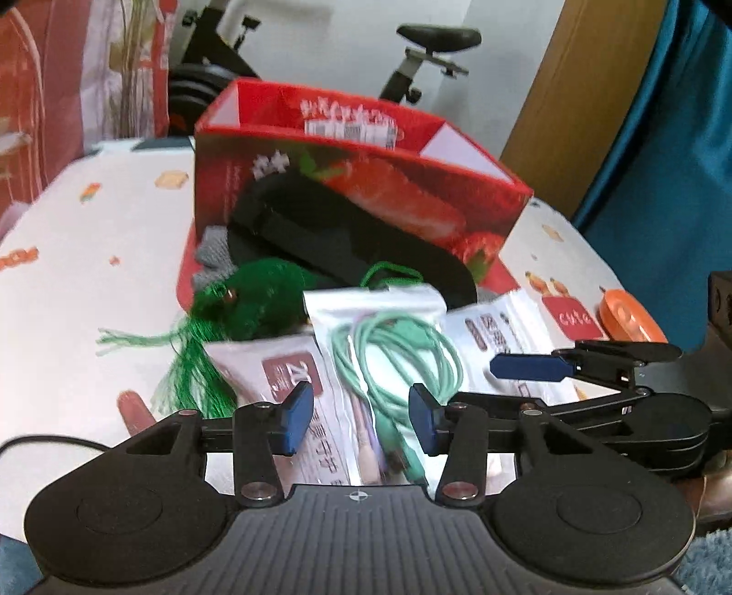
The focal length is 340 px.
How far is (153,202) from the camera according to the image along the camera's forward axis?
0.307m

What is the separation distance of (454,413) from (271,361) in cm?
11.1

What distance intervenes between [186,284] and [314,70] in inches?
40.42

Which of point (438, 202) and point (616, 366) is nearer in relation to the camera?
point (616, 366)

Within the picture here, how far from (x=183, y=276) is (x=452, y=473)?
25.8 centimetres

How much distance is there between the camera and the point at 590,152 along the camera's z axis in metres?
0.690

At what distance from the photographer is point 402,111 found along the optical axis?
394 millimetres

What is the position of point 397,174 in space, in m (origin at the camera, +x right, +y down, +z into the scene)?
(0.026, -0.095, 0.240)

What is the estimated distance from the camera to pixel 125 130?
0.462 meters

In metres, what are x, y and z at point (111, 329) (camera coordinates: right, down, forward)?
(-0.187, 0.021, 0.199)

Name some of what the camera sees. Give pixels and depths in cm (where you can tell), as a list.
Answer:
- red strawberry box (438,206): 26.7 cm
- black fabric pouch (330,238): 24.5 cm
- mint-green cable (393,352)
- green tassel ornament (256,301): 20.1 cm
- exercise bike (430,50): 71.5 cm

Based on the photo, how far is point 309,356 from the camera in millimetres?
184

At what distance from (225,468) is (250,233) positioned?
0.525 ft

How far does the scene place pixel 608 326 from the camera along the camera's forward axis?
36.0 cm

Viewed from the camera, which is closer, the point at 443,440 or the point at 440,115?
the point at 443,440

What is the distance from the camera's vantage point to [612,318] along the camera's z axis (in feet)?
1.161

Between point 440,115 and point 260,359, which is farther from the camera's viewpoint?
point 440,115

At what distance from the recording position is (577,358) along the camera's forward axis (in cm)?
18.4
